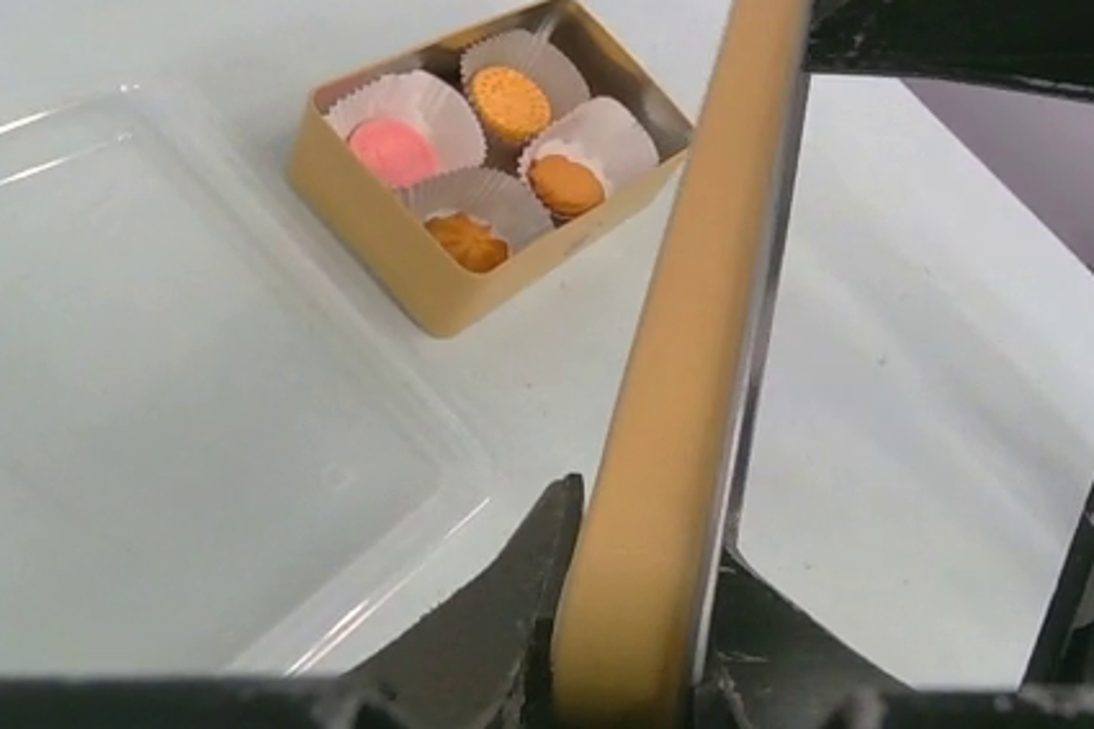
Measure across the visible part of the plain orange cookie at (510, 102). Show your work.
True span ≈ 4.6 cm
Edge pixels: (484, 68), (535, 136)
Span in the image = √((535 - 484)² + (136 - 68)²) = 85 px
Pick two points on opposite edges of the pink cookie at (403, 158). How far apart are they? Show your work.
True span ≈ 3.9 cm
Edge pixels: (366, 121), (424, 179)
Span in the image = √((424 - 366)² + (179 - 121)²) = 82 px
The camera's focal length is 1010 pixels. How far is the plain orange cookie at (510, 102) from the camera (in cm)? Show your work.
Distance = focal length · true span / span in the image = 1010 · 4.6 / 85 = 54.7 cm
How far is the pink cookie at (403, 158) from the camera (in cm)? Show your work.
Distance = focal length · true span / span in the image = 1010 · 3.9 / 82 = 48.0 cm
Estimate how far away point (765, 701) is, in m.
0.075
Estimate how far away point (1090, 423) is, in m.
0.695
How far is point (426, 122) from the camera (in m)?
0.508
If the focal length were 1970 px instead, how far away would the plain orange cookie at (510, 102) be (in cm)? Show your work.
Distance = focal length · true span / span in the image = 1970 · 4.6 / 85 = 106.6 cm
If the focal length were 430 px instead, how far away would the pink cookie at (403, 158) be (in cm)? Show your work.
Distance = focal length · true span / span in the image = 430 · 3.9 / 82 = 20.5 cm
